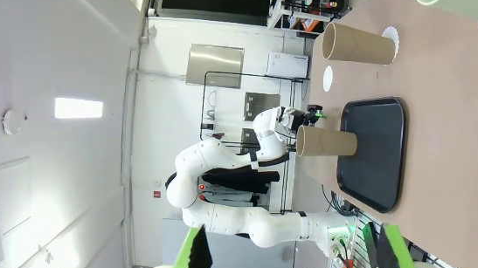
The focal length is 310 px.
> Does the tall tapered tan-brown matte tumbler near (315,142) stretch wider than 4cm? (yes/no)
Yes.
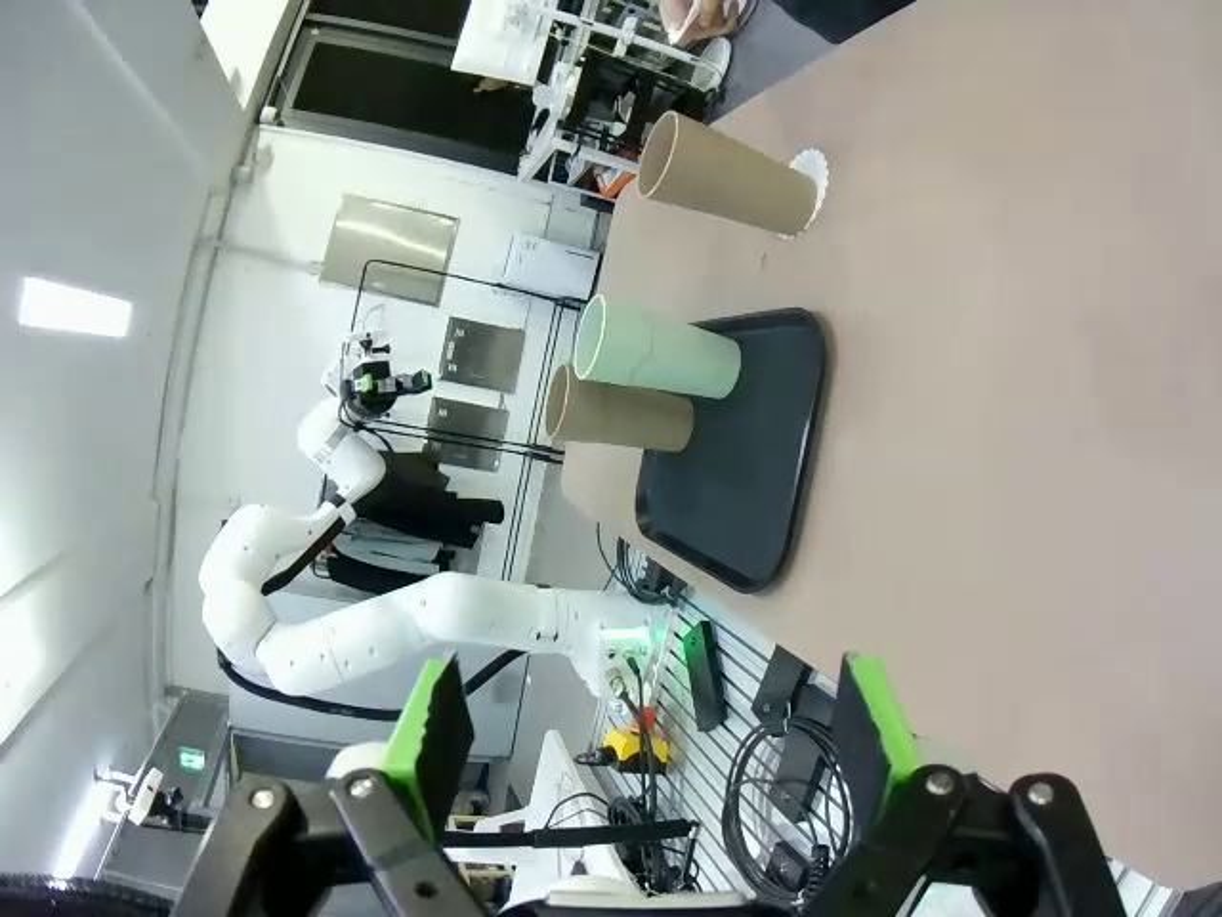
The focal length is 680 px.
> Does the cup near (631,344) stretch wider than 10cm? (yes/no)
No.
